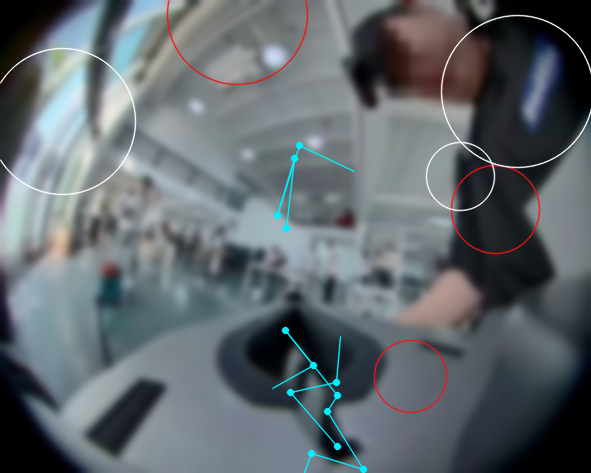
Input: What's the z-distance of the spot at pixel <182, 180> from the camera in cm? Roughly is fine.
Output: 428
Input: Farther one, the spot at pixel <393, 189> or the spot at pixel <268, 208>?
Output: spot at pixel <268, 208>
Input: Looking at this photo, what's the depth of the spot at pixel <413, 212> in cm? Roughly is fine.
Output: 301
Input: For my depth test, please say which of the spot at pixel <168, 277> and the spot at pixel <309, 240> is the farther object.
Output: spot at pixel <309, 240>
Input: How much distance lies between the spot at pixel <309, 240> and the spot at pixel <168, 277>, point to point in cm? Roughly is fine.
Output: 463
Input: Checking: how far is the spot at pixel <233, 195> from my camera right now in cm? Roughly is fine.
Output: 697
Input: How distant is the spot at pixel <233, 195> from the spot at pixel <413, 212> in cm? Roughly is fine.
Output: 771
